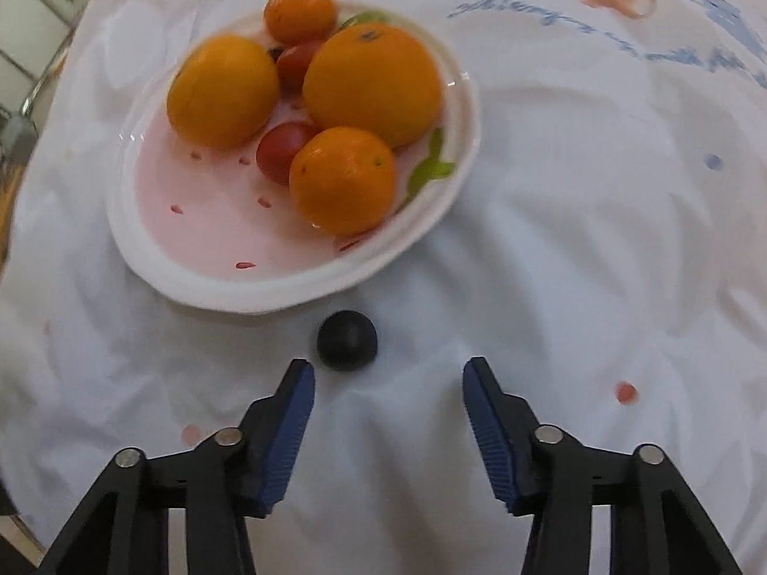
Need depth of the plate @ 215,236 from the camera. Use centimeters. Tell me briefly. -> In this image, the depth of the plate @ 215,236 is roughly 16.1 centimeters.
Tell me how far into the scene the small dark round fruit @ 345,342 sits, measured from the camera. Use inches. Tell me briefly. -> Along the camera's viewing axis, the small dark round fruit @ 345,342 is 5.3 inches out.
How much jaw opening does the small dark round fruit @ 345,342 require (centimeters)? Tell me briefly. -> In reality, the small dark round fruit @ 345,342 is 2.4 centimeters wide.
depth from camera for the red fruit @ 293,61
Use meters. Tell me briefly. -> The z-distance from the camera to the red fruit @ 293,61 is 0.163 meters.
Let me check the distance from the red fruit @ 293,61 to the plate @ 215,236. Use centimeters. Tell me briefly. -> The red fruit @ 293,61 and the plate @ 215,236 sit about 10.0 centimeters from each other.
